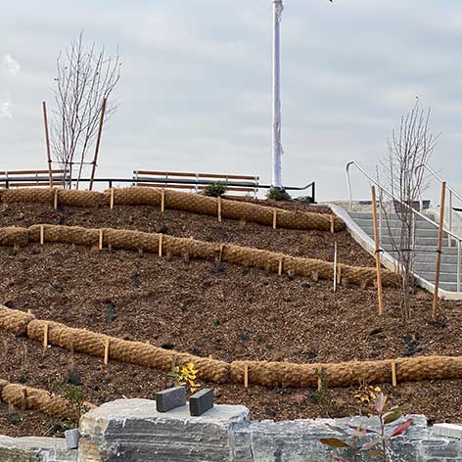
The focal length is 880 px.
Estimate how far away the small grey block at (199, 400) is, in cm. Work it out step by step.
Edges: (201, 389), (201, 415)
Actual span: about 23.8 cm
Span in pixels = 415 - 389 = 26 px
Depth = focal length * actual span / span in pixels = 880 * 23.8 / 26 = 805.5 cm
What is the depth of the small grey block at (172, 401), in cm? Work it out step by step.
Edges: (155, 403), (186, 394)
Actual span: about 30.5 cm
Span in pixels = sqrt((186 - 155)^2 + (403 - 394)^2) = 32 px
Depth = focal length * actual span / span in pixels = 880 * 30.5 / 32 = 838.8 cm
